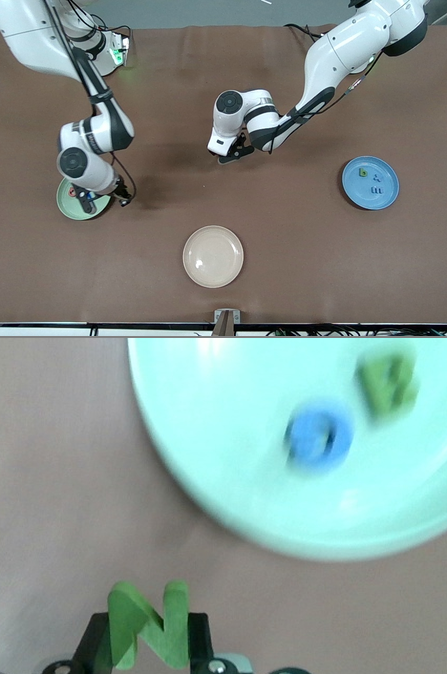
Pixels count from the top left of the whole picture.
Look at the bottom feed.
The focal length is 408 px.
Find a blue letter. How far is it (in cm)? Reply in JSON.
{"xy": [318, 438], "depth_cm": 19.6}
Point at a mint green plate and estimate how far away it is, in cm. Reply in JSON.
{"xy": [204, 391], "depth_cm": 19.5}
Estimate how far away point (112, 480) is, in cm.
20.4
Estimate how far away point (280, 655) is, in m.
0.23
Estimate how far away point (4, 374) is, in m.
0.19
